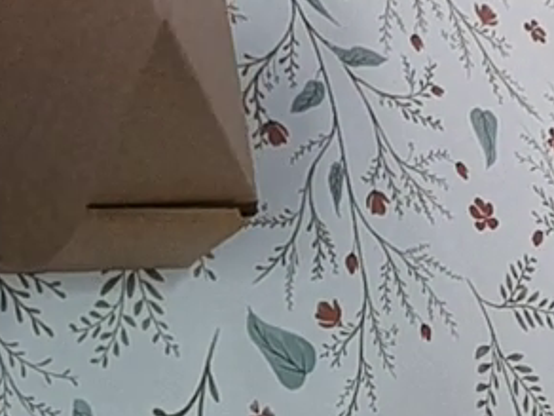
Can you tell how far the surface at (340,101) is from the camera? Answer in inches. 11.4
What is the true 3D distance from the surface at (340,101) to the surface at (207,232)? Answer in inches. 4.6
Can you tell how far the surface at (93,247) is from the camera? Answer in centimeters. 20.1
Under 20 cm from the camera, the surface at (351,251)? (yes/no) no
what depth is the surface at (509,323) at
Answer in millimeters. 288
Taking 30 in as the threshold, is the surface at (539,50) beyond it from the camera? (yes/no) no
